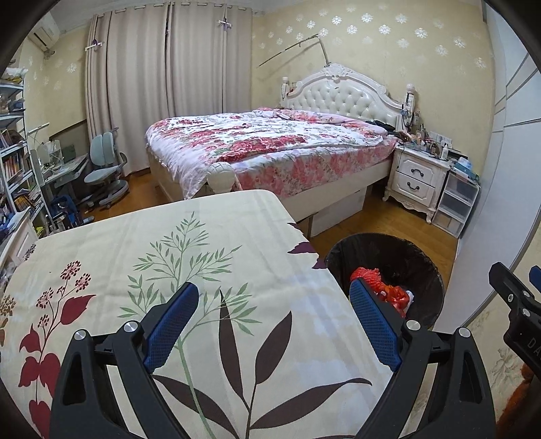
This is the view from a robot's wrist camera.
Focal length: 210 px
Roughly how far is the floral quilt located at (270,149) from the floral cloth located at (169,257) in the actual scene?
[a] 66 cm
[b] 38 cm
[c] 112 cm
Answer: [a]
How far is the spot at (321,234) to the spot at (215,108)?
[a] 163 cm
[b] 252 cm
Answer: [b]
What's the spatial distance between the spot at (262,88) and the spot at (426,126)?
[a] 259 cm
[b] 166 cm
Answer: [a]
